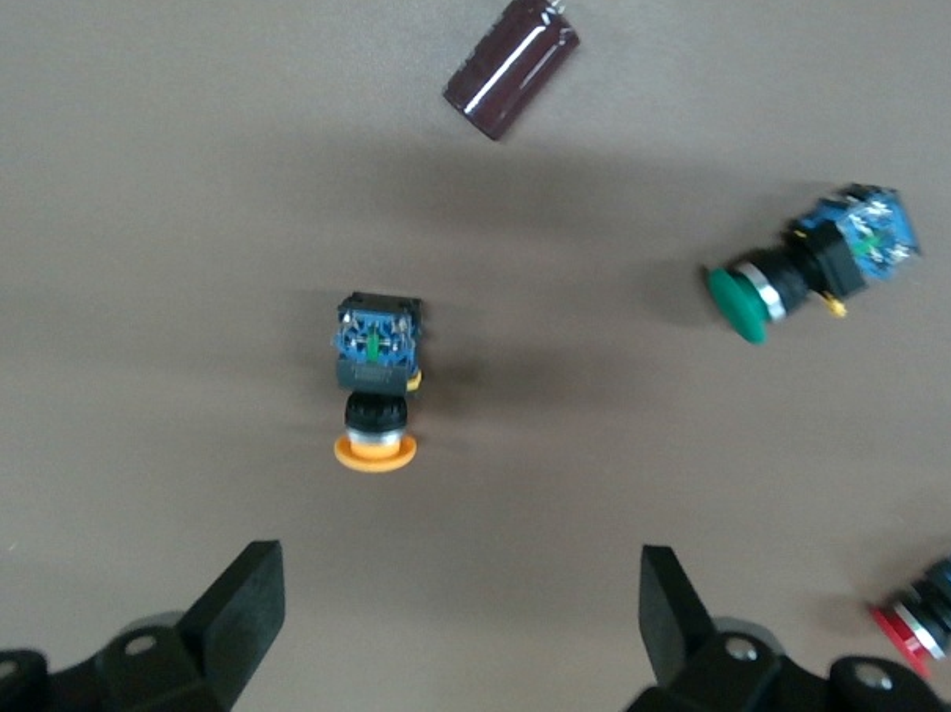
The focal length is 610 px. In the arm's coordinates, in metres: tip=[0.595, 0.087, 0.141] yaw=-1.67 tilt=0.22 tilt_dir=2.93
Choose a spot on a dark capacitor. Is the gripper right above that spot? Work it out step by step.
Dark capacitor: at (511, 65)
Where the gripper would land: (488, 362)
Offset right in the image ≈ 0.013 m
Offset up in the image ≈ 0.132 m
Image right, in the arm's axes = (cos(yaw), sin(yaw)) = (cos(-1.67), sin(-1.67)) = (-0.099, -0.995)
Image up, in the arm's axes = (-sin(yaw), cos(yaw)) = (0.995, -0.099)
Move = offset right * image right + offset up * image up = 0.013 * (-0.099, -0.995) + 0.132 * (0.995, -0.099) = (0.130, -0.026) m
New position = tip + move = (0.595, 0.087) + (0.130, -0.026) = (0.725, 0.061) m
Length of the move = sqrt(0.130^2 + (-0.026)^2) = 0.133 m
Lined up (within 0.02 m)? 0.133 >= 0.02, so no
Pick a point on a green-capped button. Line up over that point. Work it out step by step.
Green-capped button: at (802, 267)
Where the gripper would land: (488, 362)
Offset right in the image ≈ 0.136 m
Offset up in the image ≈ 0.052 m
Image right, in the arm's axes = (cos(yaw), sin(yaw)) = (cos(-1.67), sin(-1.67)) = (-0.099, -0.995)
Image up, in the arm's axes = (-sin(yaw), cos(yaw)) = (0.995, -0.099)
Move = offset right * image right + offset up * image up = 0.136 * (-0.099, -0.995) + 0.052 * (0.995, -0.099) = (0.038, -0.140) m
New position = tip + move = (0.595, 0.087) + (0.038, -0.140) = (0.633, -0.053) m
Length of the move = sqrt(0.038^2 + (-0.140)^2) = 0.145 m
Lined up already (within 0.02 m)? 0.145 >= 0.02, so no
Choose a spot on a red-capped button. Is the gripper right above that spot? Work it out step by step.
Red-capped button: at (940, 602)
Where the gripper would land: (488, 362)
Offset right in the image ≈ 0.244 m
Offset up in the image ≈ -0.138 m
Image right, in the arm's axes = (cos(yaw), sin(yaw)) = (cos(-1.67), sin(-1.67)) = (-0.099, -0.995)
Image up, in the arm's axes = (-sin(yaw), cos(yaw)) = (0.995, -0.099)
Move = offset right * image right + offset up * image up = 0.244 * (-0.099, -0.995) + (-0.138) * (0.995, -0.099) = (-0.161, -0.229) m
New position = tip + move = (0.595, 0.087) + (-0.161, -0.229) = (0.434, -0.142) m
Length of the move = sqrt((-0.161)^2 + (-0.229)^2) = 0.280 m
Lined up (within 0.02 m)? 0.280 >= 0.02, so no
